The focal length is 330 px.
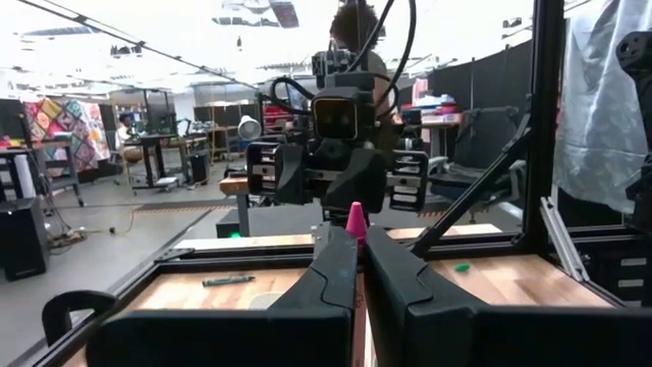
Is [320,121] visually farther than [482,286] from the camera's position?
No

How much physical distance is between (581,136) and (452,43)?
9.356 ft

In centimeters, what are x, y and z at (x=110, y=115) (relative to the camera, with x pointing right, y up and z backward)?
(-341.4, 110.5, -512.9)

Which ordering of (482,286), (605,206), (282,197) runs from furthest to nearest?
(605,206) > (482,286) > (282,197)

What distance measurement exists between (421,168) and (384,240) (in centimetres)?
23.3

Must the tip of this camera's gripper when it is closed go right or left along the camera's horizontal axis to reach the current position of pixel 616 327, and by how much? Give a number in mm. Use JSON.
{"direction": "right", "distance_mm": 21}

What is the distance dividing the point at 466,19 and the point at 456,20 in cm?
11.7

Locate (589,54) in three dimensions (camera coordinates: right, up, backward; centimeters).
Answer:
(173.4, 87.3, -216.4)

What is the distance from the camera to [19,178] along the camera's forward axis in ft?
10.882

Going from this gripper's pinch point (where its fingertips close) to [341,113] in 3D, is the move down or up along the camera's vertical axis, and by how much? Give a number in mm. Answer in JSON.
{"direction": "up", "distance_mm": 90}

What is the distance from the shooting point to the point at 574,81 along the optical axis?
7.468 feet

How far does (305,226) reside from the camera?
4.858ft

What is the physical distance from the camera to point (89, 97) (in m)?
5.011

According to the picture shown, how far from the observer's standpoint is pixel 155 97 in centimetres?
517.2

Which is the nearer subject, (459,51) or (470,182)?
(470,182)

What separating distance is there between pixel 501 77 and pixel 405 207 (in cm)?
369.3

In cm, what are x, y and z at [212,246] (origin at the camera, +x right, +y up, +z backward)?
(-25.9, -13.4, -73.8)

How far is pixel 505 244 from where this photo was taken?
637 millimetres

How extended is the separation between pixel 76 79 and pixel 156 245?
3.396m

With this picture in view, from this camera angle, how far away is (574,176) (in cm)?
229.9

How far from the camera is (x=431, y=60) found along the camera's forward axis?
4771 mm

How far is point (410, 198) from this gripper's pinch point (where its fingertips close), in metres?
0.225

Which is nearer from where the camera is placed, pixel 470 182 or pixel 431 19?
pixel 470 182

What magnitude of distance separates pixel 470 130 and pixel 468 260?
2.498 metres

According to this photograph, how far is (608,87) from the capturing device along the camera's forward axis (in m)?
2.035

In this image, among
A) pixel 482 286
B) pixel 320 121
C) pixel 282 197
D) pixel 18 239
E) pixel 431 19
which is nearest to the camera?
pixel 282 197

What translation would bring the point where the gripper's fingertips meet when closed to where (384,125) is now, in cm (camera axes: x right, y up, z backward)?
(5.1, 8.4, -24.5)
